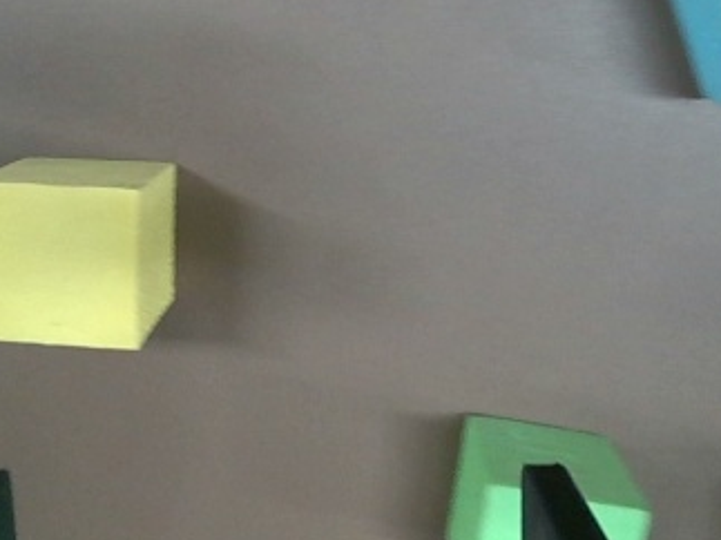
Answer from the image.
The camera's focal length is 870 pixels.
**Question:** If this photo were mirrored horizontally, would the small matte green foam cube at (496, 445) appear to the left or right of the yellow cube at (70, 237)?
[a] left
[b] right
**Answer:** [a]

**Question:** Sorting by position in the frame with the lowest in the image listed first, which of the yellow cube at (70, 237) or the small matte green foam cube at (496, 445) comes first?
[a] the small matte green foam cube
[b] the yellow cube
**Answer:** [a]

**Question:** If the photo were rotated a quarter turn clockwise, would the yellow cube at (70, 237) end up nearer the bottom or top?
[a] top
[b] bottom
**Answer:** [a]

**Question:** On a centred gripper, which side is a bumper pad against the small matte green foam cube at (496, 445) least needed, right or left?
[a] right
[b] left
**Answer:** [b]

